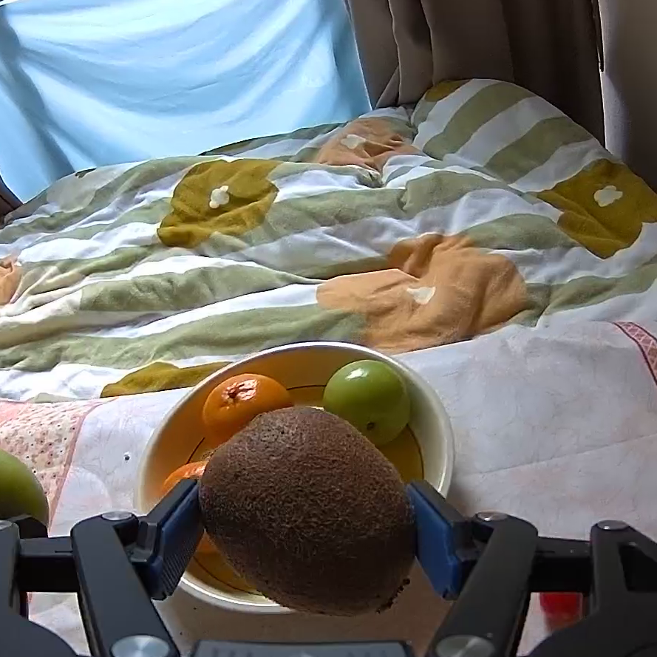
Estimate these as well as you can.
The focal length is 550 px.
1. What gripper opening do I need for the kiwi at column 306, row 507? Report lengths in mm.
Probably around 54 mm.
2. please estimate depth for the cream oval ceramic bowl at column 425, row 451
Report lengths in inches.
It's 13.2 in away.
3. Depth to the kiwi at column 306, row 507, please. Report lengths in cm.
The depth is 11.6 cm.
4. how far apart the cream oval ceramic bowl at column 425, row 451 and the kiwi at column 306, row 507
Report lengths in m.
That's roughly 0.234 m.
